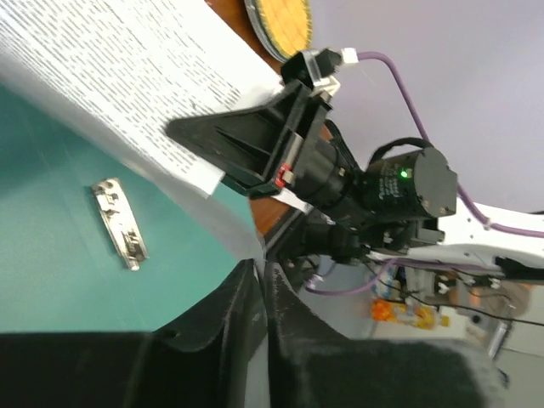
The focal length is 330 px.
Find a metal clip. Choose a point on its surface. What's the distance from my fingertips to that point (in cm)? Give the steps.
Where the fingertips would meet: pixel (259, 261), depth ≈ 14.8 cm
Metal clip: pixel (114, 206), depth ≈ 34.3 cm
Ahead = object depth − fingertip depth = 34.3 − 14.8 = 19.5 cm
Right of the fingertips ≈ -16.2 cm
Down from the fingertips ≈ -2.5 cm
Distance = √(ahead² + right² + down²) = √(19.5² + (-16.2)² + (-2.5)²) = 25.5 cm
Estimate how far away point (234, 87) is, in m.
0.271
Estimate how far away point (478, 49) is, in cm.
61.6
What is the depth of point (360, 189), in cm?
29.6
